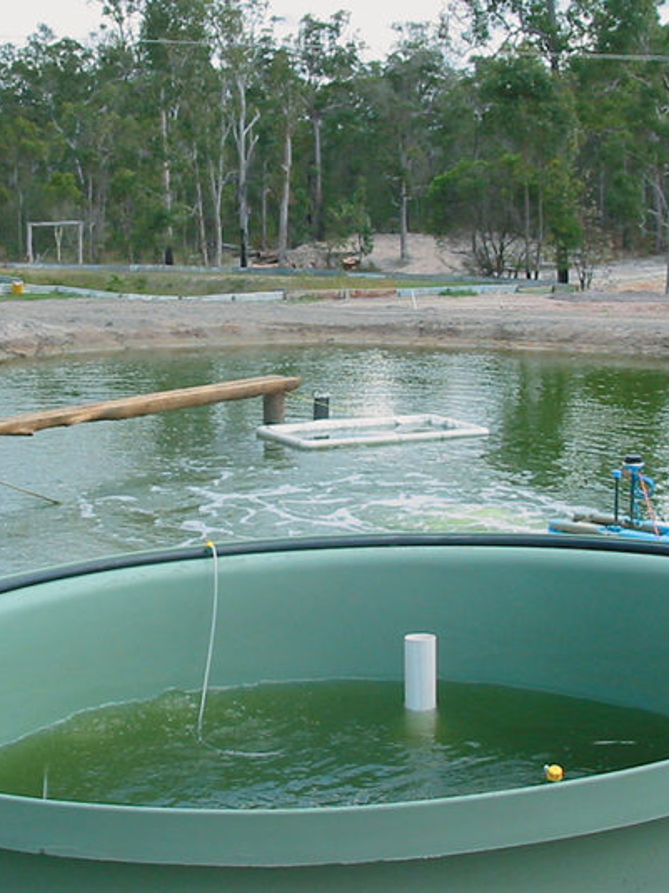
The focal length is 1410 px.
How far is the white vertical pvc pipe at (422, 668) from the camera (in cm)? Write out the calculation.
Edges: (420, 632), (420, 713)
Physical size: about 18.1 cm
Apparent size = 713 - 632 = 81 px
Distance from the camera = focal length * physical size / apparent size = 1410 * 18.1 / 81 = 315.1 cm
